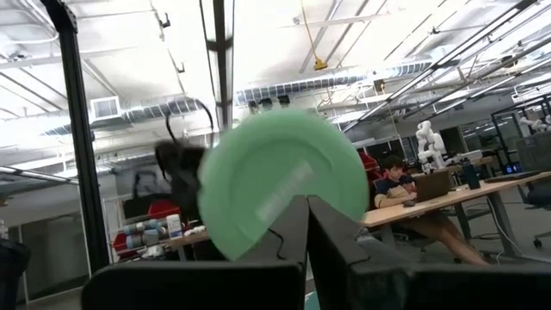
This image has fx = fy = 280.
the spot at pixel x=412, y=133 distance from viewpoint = 5176 millimetres
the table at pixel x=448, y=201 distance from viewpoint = 2365 millimetres
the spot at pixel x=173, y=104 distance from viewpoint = 3754 millimetres
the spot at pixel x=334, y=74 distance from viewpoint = 4106 millimetres
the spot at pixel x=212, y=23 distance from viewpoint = 2013 millimetres
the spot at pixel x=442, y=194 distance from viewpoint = 2700 millimetres
